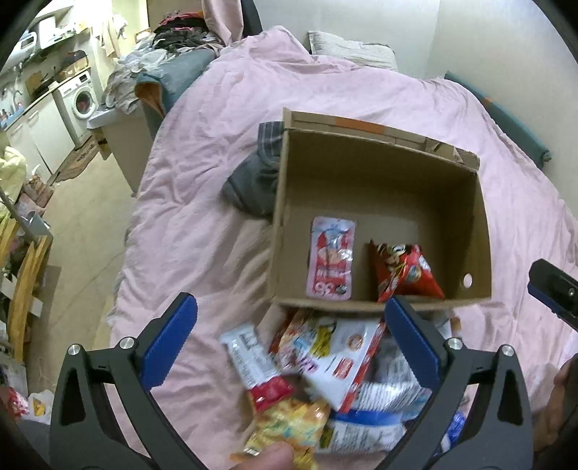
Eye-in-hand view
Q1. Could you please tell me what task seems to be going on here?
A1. Packing packets into a box

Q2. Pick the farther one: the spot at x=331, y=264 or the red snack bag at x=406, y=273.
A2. the spot at x=331, y=264

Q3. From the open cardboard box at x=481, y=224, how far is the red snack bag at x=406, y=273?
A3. 14.0 cm

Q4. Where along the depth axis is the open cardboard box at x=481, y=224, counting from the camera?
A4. 21.9 cm

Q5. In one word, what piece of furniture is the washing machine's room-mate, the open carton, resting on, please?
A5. Bed

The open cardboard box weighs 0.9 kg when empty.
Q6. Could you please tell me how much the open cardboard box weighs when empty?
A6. The open cardboard box weighs 0.9 kg when empty.

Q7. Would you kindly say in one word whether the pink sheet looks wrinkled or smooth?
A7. Wrinkled

